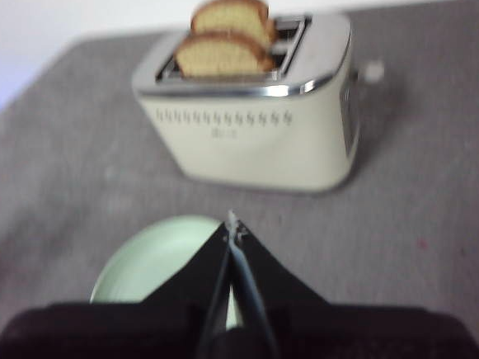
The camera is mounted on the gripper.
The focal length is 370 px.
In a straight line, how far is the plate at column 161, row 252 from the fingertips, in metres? 0.366 m in a straight line.
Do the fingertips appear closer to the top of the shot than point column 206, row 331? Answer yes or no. Yes.
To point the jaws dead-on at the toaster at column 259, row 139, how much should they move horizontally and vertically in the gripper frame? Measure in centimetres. Shift 3.0 cm right and 5.6 cm down.
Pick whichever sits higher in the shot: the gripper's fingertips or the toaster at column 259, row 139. In the shot, the toaster at column 259, row 139 appears higher than the gripper's fingertips.
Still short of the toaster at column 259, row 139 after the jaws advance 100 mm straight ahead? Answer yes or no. Yes
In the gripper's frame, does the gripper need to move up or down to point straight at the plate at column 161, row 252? It's down.
